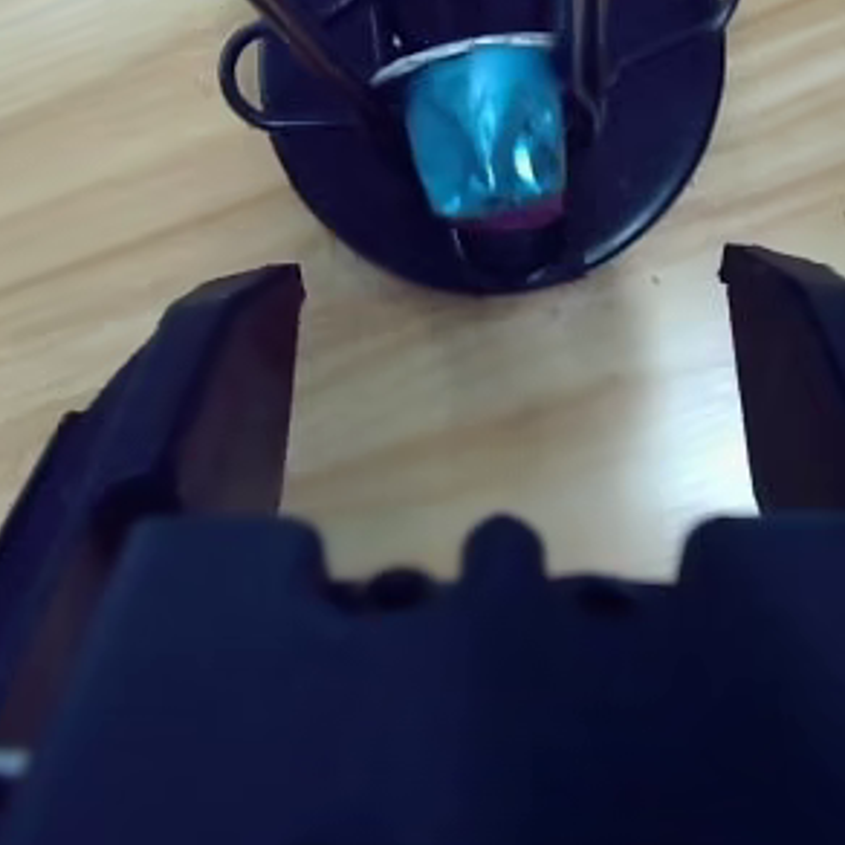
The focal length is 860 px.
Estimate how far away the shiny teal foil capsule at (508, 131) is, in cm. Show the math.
Actual span ≈ 2.6 cm
Edges: (414, 155), (563, 118)
Span in the image = sqrt((563 - 414)^2 + (155 - 118)^2) = 154 px
Distance from the camera = focal length * actual span / span in the image = 860 * 2.6 / 154 = 14.5 cm
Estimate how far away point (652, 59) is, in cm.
20.0
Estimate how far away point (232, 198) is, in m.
0.218
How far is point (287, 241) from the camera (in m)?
0.217
